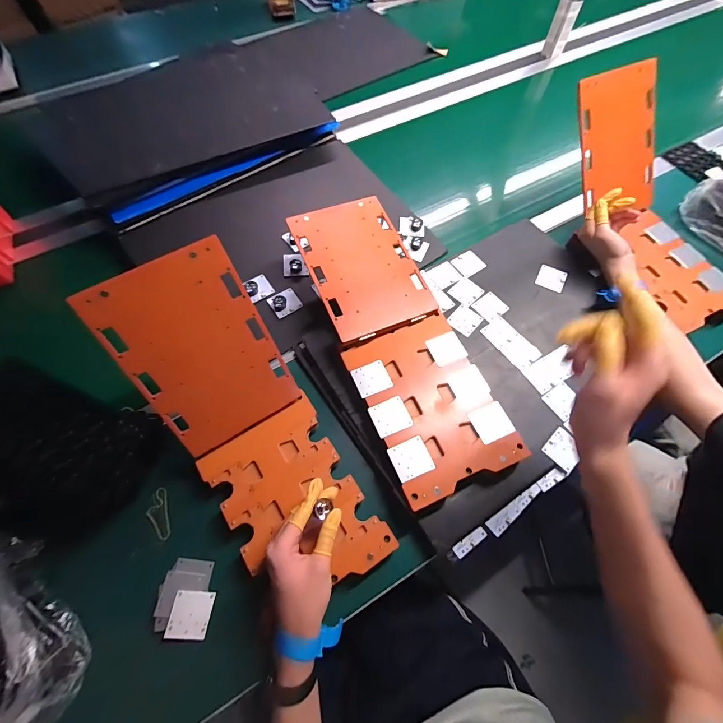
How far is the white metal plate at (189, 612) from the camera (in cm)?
43.2
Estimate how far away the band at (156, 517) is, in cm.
49.2
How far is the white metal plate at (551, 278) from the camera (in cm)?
63.0
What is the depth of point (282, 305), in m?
0.623
